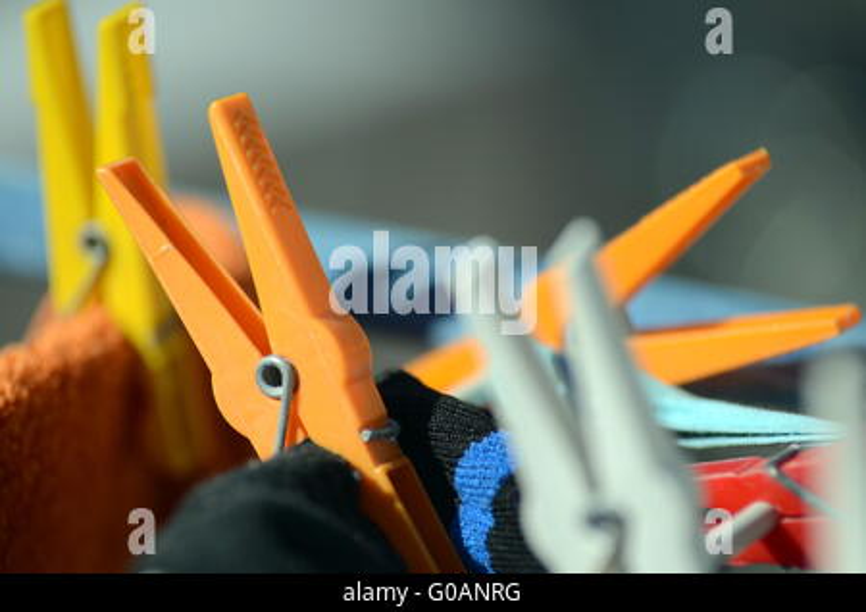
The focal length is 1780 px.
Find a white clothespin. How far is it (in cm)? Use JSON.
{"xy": [628, 432], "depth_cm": 24.7}
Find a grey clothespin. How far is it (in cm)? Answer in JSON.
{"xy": [585, 437], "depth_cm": 26.0}
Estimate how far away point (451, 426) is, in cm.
30.8
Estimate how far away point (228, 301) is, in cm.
31.7
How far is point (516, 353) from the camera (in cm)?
25.7
